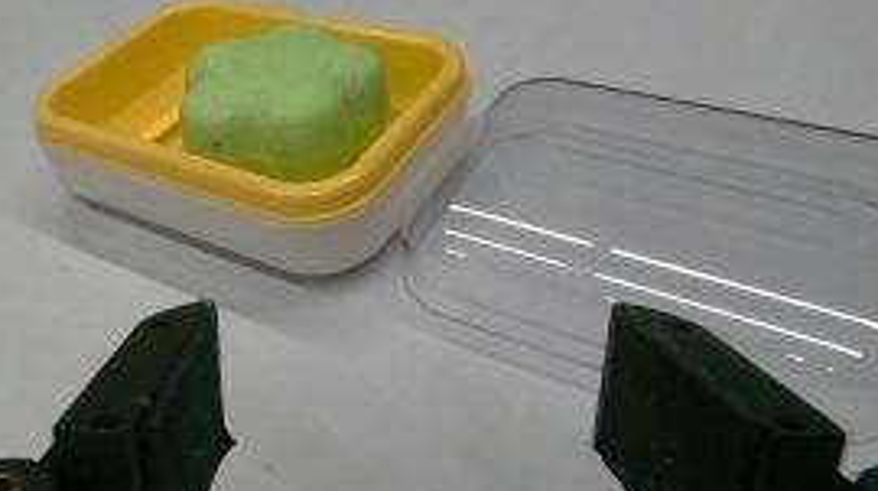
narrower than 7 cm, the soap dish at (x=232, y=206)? no
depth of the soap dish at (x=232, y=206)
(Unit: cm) It's 19.5 cm away.
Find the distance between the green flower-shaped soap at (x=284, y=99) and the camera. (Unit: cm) 20.0 cm.
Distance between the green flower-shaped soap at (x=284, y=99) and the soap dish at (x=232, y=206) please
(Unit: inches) roughly 1.4 in
